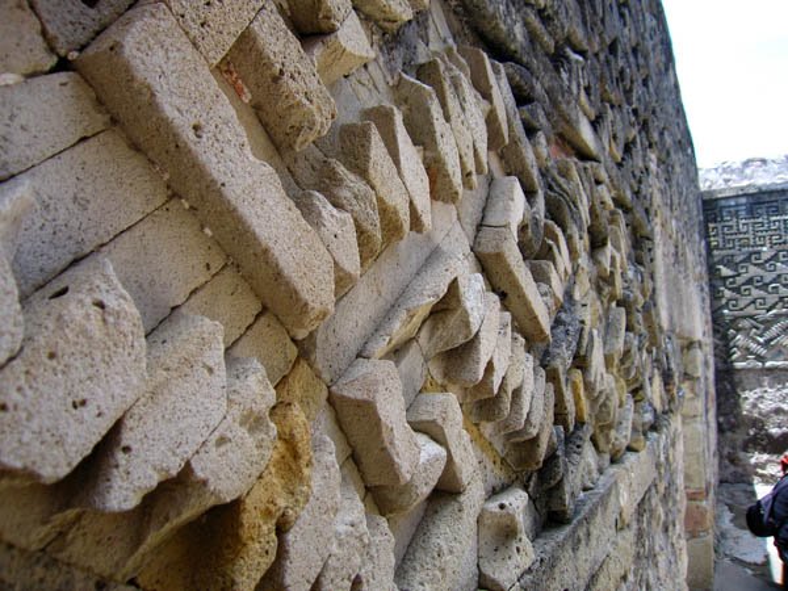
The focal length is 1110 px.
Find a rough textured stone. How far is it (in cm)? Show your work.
Location: (163, 414)
Edges: (108, 508), (216, 325)
Span in the image = √((216 − 108)² + (508 − 325)²) = 212 px
Real span ≈ 14.9 cm
Depth = focal length × real span / span in the image = 1110 × 14.9 / 212 = 78.0 cm
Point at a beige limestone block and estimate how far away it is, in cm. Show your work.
Location: (210, 162)
Edges: (113, 25), (321, 319)
Span in the image = √((321 − 113)² + (319 − 25)²) = 360 px
Real span ≈ 27.2 cm
Depth = focal length × real span / span in the image = 1110 × 27.2 / 360 = 83.9 cm
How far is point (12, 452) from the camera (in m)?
0.67
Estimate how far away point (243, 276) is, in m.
0.89
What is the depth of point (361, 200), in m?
1.02
